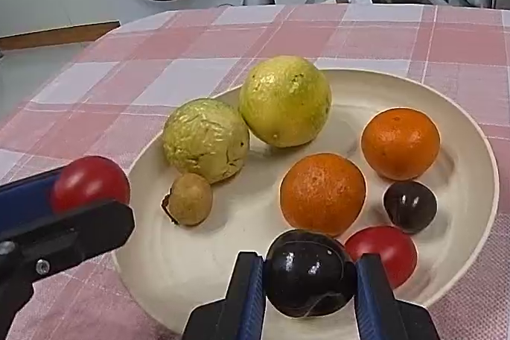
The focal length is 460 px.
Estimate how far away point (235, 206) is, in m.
0.244
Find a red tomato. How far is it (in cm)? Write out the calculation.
Location: (391, 243)
Opposite edges: (358, 232), (413, 271)
Size in pixels = sqrt((413 - 358)^2 + (271 - 232)^2) = 67 px
Actual size: about 2.8 cm
Depth = focal length * actual size / size in pixels = 460 * 2.8 / 67 = 19.2 cm
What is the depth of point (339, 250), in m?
0.119
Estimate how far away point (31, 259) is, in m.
0.123
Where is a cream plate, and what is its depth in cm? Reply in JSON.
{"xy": [172, 270], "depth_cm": 21.7}
